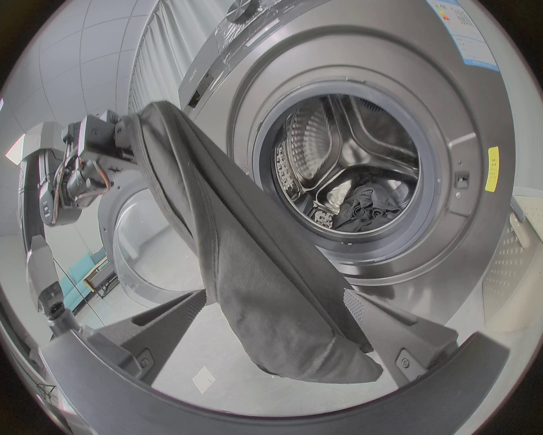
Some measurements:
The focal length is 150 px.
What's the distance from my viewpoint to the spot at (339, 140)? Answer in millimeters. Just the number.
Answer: 396
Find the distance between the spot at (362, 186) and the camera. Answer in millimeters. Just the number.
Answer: 390
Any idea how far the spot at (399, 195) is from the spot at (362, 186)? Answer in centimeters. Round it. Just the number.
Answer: 16
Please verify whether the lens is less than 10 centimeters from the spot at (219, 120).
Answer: Nope
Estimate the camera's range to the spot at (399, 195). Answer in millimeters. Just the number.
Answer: 396
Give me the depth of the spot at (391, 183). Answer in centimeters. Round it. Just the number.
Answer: 39
